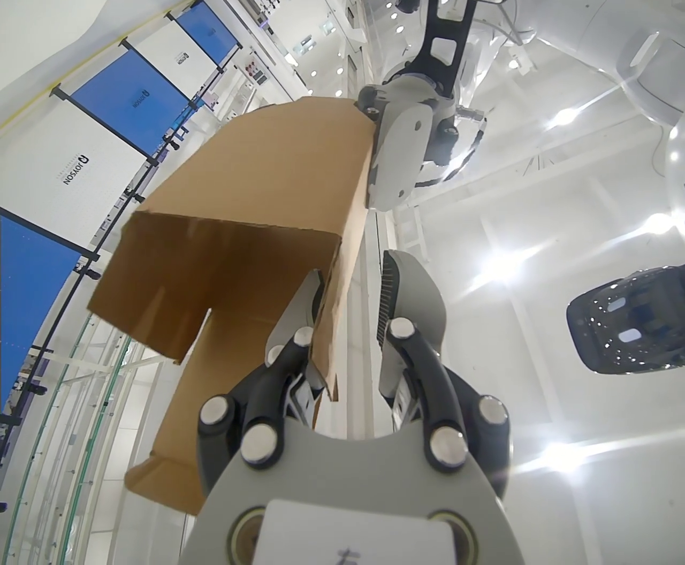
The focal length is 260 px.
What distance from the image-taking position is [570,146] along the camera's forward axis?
388.5 cm

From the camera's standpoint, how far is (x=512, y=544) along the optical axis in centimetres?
4.5

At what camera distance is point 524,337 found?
3.620 metres

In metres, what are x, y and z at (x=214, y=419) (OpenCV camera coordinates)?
(-0.038, 0.040, 0.065)

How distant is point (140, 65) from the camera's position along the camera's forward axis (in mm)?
3187

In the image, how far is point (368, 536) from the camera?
0.045 m

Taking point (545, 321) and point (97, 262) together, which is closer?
point (97, 262)

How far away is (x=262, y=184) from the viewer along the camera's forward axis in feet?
0.337

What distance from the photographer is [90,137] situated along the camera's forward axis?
2.551m

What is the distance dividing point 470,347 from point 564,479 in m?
1.935

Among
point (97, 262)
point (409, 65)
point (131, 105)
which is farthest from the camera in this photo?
point (131, 105)

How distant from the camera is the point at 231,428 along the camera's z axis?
0.066m

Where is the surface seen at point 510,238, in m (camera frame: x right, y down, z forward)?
(2.426, -0.513, 4.072)

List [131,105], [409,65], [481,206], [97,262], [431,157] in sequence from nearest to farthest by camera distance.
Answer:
[431,157] → [409,65] → [97,262] → [131,105] → [481,206]

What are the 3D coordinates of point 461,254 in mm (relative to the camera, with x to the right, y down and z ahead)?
(1796, -281, 4418)

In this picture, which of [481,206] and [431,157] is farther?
[481,206]

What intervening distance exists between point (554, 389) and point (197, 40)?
7490 mm

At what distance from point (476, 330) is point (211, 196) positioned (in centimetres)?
442.7

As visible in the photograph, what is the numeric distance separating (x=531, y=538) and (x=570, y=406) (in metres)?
1.854

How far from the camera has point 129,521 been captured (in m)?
3.335

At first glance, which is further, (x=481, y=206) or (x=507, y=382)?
(x=481, y=206)

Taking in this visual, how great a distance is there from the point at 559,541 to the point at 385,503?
513.1 cm

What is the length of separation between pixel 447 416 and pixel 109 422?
627.6cm
